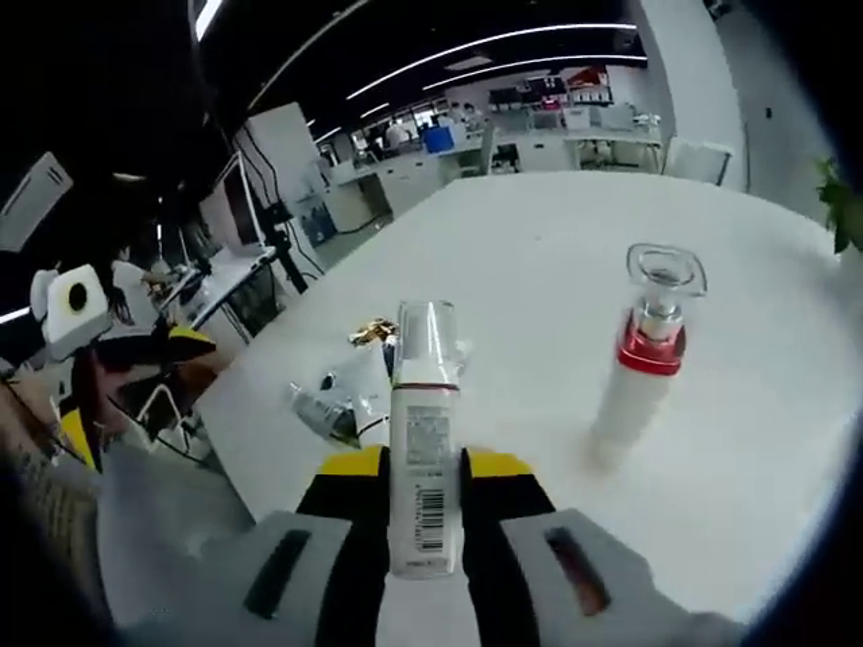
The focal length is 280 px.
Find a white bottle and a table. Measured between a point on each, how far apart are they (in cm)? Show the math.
White bottle: pixel (425, 445), depth: about 10.1 cm
Table: pixel (540, 256), depth: about 44.3 cm
Gap across the image: about 24.7 cm
Depth gap = 44.3 - 10.1 = 34.2 cm
Total distance = sqrt(gap across the image^2 + depth gap^2) = sqrt(24.7^2 + 34.2^2) = 42.2 cm
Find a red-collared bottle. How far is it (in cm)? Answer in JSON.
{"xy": [647, 357], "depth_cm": 10.4}
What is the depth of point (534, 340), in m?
0.31
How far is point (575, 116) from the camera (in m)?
1.92
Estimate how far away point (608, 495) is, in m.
0.16
